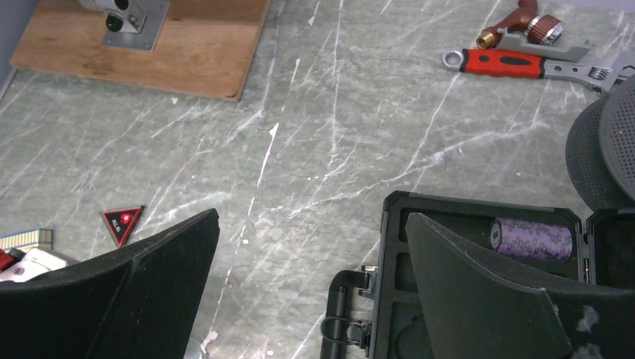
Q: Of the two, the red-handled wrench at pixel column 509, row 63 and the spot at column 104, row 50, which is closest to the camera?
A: the red-handled wrench at pixel column 509, row 63
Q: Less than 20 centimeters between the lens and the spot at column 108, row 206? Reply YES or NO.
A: NO
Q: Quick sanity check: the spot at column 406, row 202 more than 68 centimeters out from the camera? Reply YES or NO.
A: NO
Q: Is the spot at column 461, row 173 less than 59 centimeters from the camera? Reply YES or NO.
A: YES
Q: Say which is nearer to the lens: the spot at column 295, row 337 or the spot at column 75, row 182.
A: the spot at column 295, row 337
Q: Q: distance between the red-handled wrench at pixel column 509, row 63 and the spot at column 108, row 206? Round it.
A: 61 centimeters
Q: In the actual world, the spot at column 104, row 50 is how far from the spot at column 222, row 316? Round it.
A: 48 centimeters
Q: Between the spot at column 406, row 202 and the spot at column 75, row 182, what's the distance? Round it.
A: 50 centimeters
